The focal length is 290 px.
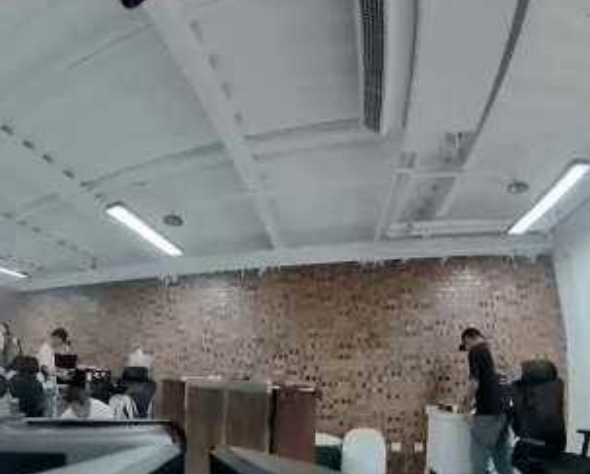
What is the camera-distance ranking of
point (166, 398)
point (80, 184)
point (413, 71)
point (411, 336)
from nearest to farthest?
point (413, 71) < point (166, 398) < point (80, 184) < point (411, 336)

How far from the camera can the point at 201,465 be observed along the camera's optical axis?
71.14 inches

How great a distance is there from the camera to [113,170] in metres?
2.459

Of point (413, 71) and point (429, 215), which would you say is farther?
point (429, 215)

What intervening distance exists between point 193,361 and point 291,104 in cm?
304.8

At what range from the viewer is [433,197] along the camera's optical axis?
130.22 inches

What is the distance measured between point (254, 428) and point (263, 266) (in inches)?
85.59

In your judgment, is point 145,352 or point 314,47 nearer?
point 314,47

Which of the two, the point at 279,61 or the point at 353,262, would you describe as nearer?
the point at 279,61

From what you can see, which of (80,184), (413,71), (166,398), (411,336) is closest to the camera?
(413,71)

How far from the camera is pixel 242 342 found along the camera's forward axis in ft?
11.191

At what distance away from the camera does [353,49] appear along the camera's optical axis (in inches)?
69.71

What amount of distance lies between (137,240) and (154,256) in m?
0.396

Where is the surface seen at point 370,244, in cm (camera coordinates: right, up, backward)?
(92.3, -8.0, -373.9)

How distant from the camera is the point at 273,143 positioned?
2477mm

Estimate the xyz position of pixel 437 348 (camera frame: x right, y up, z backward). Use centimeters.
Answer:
(164.7, -115.1, -319.1)

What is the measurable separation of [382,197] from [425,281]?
3.695 feet

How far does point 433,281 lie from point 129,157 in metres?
3.486

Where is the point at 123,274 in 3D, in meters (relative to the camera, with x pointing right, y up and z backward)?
(-2.611, -0.494, -4.004)

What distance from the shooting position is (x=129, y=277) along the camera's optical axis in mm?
3962

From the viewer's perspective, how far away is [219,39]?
5.285 feet

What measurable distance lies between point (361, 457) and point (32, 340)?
18.382 ft

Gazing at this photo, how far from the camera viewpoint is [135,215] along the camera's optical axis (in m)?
2.449
